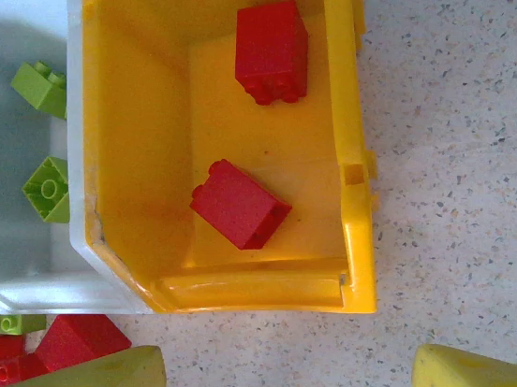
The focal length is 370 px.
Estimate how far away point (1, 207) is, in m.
0.23
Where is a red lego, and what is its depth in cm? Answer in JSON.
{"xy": [272, 50], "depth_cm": 18.6}
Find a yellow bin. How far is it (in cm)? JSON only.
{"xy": [167, 109], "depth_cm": 21.0}
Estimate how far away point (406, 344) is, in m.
0.19
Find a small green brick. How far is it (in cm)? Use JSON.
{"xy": [9, 324], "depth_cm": 24.7}
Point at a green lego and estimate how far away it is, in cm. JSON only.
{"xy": [42, 86], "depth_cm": 23.4}
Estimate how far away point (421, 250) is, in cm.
19.3
